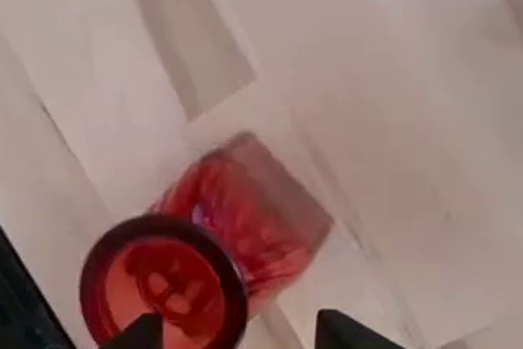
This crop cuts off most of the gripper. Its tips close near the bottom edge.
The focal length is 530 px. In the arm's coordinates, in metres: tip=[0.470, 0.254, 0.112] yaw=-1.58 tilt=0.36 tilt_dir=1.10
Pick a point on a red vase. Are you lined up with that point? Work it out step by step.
Red vase: at (206, 268)
Going straight down, the gripper lands at: (244, 329)
Error right in the image ≈ -0.008 m
Error up in the image ≈ 0.013 m
Image right, in the arm's axes = (cos(yaw), sin(yaw)) = (cos(-1.58), sin(-1.58)) = (-0.009, -1.000)
Image up, in the arm's axes = (-sin(yaw), cos(yaw)) = (1.000, -0.009)
Move = error right × image right + error up × image up = -0.008 × (-0.009, -1.000) + 0.013 × (1.000, -0.009) = (0.013, 0.008) m
Goal = tip + move = (0.470, 0.254) + (0.013, 0.008) = (0.483, 0.262) m
Length of the move = √(0.013² + 0.008²) = 0.015 m
Lined up (within 0.02 m)? 0.015 < 0.02, so yes
